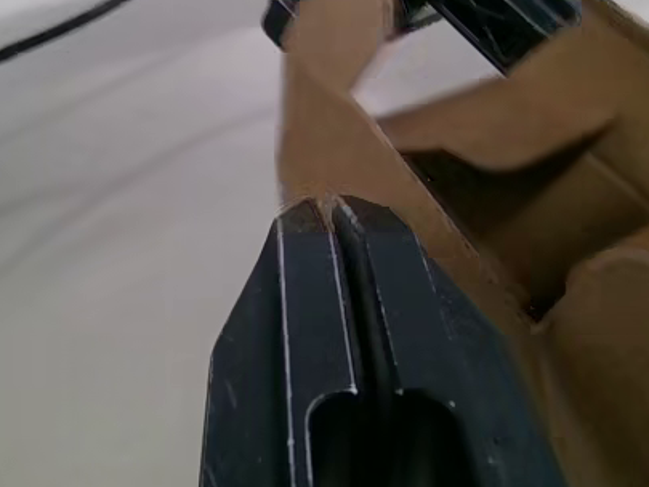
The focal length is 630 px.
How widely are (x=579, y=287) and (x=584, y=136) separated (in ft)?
0.188

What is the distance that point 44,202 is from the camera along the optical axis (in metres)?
0.240

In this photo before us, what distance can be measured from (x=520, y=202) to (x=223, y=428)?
110 millimetres

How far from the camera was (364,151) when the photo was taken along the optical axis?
114mm

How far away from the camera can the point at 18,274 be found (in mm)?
219

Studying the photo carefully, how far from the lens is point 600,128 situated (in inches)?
5.56

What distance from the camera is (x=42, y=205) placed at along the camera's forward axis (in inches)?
9.41

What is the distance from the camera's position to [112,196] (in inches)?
9.50

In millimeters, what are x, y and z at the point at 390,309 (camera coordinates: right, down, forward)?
(7, 7, 66)

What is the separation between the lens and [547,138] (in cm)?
14.3

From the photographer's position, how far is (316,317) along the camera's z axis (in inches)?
2.58

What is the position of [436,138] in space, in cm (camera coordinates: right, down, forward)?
(2.5, -2.4, 14.3)

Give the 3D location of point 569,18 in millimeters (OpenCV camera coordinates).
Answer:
(59, -54, 151)

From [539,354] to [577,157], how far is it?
0.067 meters

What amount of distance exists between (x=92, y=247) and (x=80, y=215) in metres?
0.018

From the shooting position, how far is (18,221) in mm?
235

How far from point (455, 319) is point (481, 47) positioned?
0.399 feet
